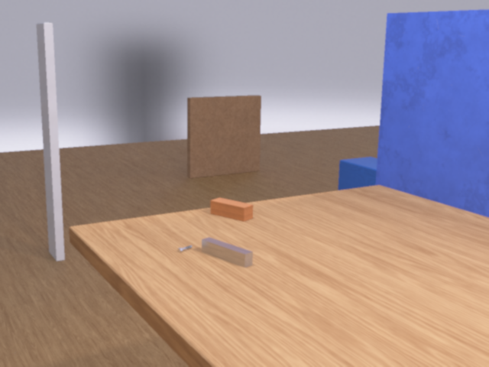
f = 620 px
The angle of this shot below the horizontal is 13 deg.
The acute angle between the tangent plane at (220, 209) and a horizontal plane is 90 deg.
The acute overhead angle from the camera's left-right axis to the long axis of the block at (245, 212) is 37 deg.
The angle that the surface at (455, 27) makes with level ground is 90 deg.
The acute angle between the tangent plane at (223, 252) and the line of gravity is 0 deg.
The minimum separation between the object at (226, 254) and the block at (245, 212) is 15.8 centimetres.
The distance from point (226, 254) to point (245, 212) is 20.2 centimetres.
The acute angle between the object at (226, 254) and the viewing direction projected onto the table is 46 deg.
